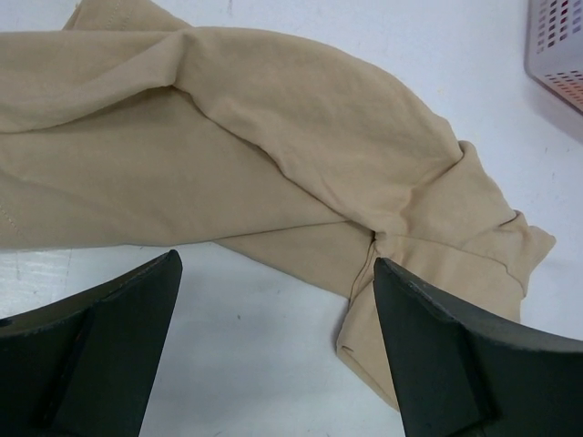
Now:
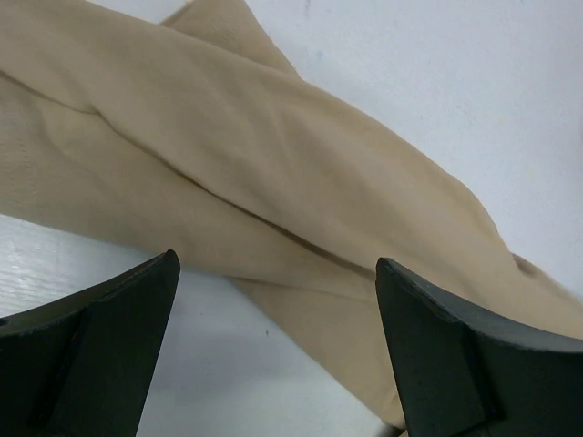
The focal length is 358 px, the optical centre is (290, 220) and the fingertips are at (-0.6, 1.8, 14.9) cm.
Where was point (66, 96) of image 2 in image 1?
[8, 123]
